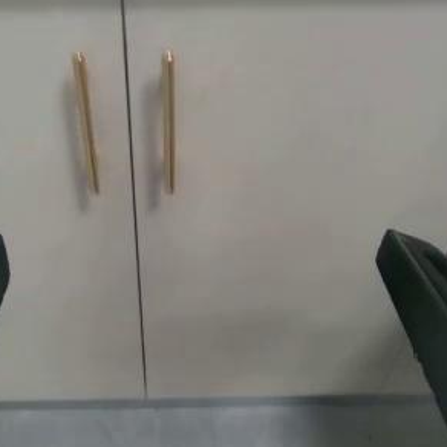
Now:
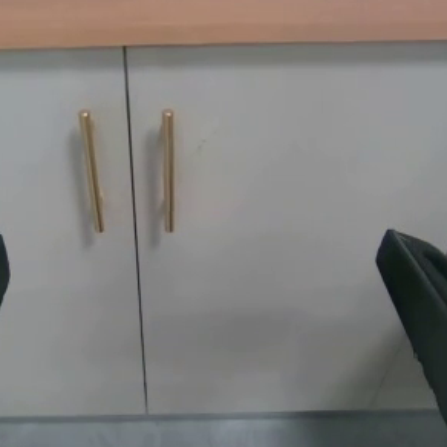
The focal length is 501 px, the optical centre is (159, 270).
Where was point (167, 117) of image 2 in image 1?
[167, 62]
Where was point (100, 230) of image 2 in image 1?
[96, 192]
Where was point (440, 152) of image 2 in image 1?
out of view
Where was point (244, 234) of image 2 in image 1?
[248, 199]
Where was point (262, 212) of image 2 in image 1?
[268, 173]
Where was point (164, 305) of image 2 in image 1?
[164, 278]
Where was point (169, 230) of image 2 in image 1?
[169, 192]
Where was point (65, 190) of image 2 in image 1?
[58, 148]
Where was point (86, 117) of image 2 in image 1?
[80, 61]
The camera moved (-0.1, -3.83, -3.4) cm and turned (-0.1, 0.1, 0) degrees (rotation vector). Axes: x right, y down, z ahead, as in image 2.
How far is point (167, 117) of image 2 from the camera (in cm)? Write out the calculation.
Same point in image 1: (167, 62)
Lens distortion: small
Without the rotation = (167, 62) rotated by (0.1, -0.1, 0) degrees = (166, 61)
Disparity in y = 61 − 117 = -56 px
Pixels from centre = 61 − 270 = -209 px
Depth = (focal length × move down − pixels from centre × move ahead) ÷ disparity = (501 × (-3.83) − (-209) × (-3.4)) ÷ (-56) = (-1918.83 − 710.6) ÷ (-56) = -2629.43 ÷ (-56) = 47.0 cm
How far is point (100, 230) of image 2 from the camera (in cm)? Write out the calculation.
Same point in image 1: (96, 192)
Lens distortion: small
Without the rotation = (96, 192) rotated by (0.1, -0.1, 0) degrees = (95, 191)
Disparity in y = 191 − 230 = -39 px
Pixels from centre = 191 − 270 = -79 px
Depth = (focal length × move down − pixels from centre × move ahead) ÷ disparity = (501 × (-3.83) − (-79) × (-3.4)) ÷ (-39) = (-1918.83 − 268.6) ÷ (-39) = -2187.43 ÷ (-39) = 56.1 cm
